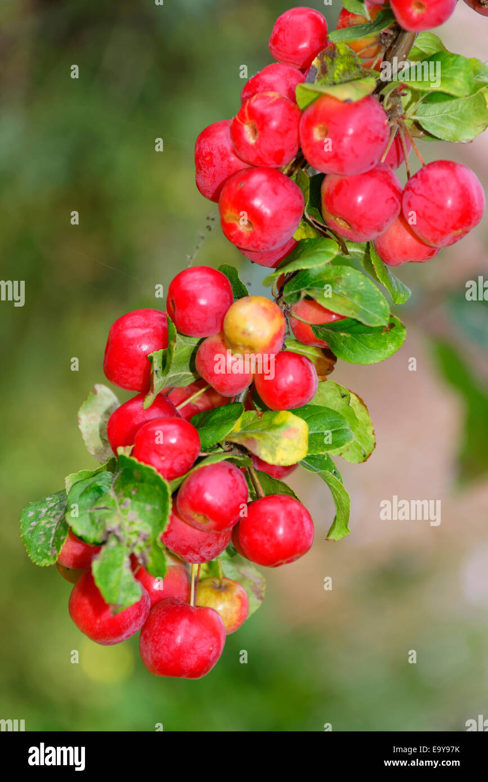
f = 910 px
[request] Jaw opening for the red crabapple seen at (344, 134)? Give it in centimeters. Digits only.
[reply] 3.0
[request] open gripper how much for the crabapple cluster seen at (204, 485)? Give it in centimeters. Digits only.
[reply] 7.2
[request] distance from camera to the crabapple cluster seen at (204, 485)? Give it in centimeters. Digits only.
[reply] 30.9
[request] how long is the thing, the crabapple cluster seen at (204, 485)
Give it in centimeters. Digits only.
[reply] 14.5
[request] What's the straight distance from the green leaf seen at (340, 293) over to the red crabapple seen at (344, 134)? Give it in centimeters. Digits only.
[reply] 5.5
